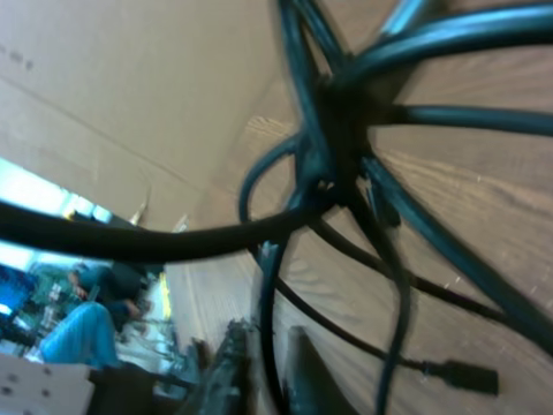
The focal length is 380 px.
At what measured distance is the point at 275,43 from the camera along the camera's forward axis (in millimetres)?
897

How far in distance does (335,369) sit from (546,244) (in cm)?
20.3

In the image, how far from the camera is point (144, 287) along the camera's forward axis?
3.50m

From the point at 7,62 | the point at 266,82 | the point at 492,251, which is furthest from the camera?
the point at 266,82

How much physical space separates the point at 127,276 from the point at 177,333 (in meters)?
3.03

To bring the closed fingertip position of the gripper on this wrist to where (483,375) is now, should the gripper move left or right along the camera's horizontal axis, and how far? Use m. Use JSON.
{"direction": "right", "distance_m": 0.136}

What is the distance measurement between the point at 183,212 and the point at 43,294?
273.0 centimetres

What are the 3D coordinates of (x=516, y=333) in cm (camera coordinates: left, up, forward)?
(-15.6, -8.2, 24.0)

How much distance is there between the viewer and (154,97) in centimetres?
83.8

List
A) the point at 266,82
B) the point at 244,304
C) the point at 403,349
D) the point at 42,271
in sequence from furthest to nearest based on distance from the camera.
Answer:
the point at 42,271 > the point at 266,82 > the point at 244,304 > the point at 403,349

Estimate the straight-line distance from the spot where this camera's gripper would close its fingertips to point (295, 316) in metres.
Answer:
0.35

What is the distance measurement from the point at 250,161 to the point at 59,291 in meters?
3.03

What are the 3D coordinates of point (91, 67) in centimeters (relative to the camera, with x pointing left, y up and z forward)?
(38.8, 29.4, 77.9)

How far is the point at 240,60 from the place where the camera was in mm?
879

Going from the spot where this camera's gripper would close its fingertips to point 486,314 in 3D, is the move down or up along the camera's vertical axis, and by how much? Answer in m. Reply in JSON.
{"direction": "down", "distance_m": 0.041}

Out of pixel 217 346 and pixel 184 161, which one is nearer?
pixel 217 346

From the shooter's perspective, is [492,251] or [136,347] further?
[136,347]

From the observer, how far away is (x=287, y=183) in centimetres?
59.2

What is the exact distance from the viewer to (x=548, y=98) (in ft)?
0.97

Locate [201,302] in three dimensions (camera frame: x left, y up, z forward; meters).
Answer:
(0.130, -0.164, 0.647)

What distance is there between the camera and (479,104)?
0.35m

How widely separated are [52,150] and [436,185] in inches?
30.70

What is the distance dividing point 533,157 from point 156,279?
3.57 m

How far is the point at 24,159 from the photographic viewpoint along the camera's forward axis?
786mm

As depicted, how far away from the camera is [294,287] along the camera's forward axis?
0.45 metres

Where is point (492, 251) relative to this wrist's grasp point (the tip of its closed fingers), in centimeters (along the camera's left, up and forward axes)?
(-16.1, 0.1, 18.3)

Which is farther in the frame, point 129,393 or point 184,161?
point 184,161
